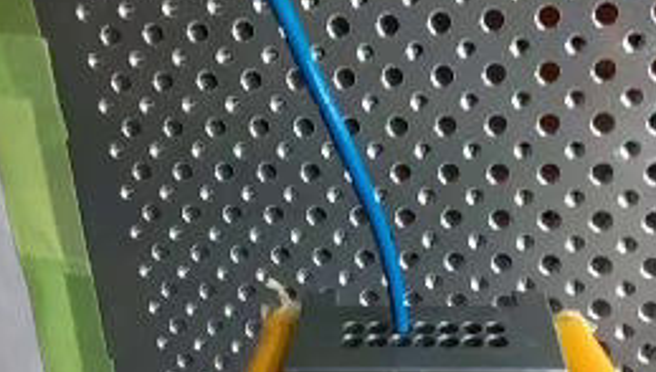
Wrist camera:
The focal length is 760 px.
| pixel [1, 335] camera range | 16.9 inches. |
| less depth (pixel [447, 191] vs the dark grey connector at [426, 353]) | The dark grey connector at [426, 353]. |
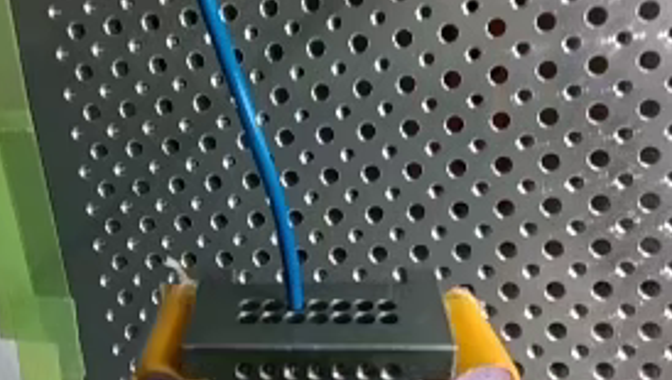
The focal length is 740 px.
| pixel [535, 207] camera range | 13.4 inches. |
